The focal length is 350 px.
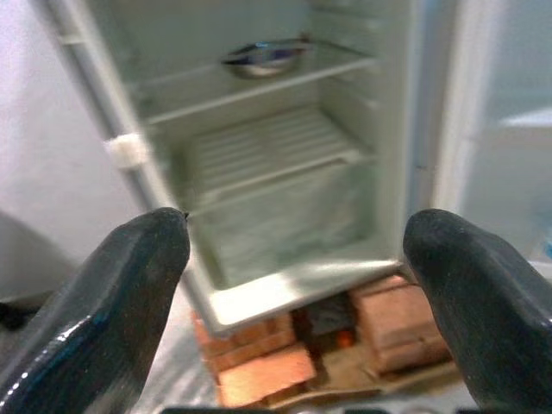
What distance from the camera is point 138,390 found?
7.5cm

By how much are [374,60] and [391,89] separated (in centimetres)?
5.5

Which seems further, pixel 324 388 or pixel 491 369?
pixel 324 388

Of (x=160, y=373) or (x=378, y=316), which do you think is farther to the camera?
(x=160, y=373)

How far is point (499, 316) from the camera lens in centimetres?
6.5

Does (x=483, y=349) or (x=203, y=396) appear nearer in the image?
(x=483, y=349)

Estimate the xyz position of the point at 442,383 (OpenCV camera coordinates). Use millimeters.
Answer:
(354, 380, 755)

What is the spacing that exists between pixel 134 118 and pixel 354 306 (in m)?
0.616

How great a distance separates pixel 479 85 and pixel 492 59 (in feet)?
0.092

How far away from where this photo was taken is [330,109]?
76.1 cm

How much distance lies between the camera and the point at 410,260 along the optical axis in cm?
10.1

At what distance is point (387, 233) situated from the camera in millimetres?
699

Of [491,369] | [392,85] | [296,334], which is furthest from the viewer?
[296,334]

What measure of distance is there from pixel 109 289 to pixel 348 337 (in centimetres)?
89.4

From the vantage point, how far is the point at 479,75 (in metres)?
0.372

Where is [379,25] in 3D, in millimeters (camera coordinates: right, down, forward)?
(143, -254, 490)

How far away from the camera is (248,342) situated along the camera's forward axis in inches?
30.65

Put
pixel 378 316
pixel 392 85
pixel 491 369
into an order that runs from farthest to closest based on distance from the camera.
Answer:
pixel 378 316 → pixel 392 85 → pixel 491 369

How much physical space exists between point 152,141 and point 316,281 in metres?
0.435

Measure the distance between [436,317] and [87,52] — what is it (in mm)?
414

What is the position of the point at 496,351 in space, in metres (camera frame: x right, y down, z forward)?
(0.041, 0.027, 0.066)

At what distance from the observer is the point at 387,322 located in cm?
69.3

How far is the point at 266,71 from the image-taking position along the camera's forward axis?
1.813ft
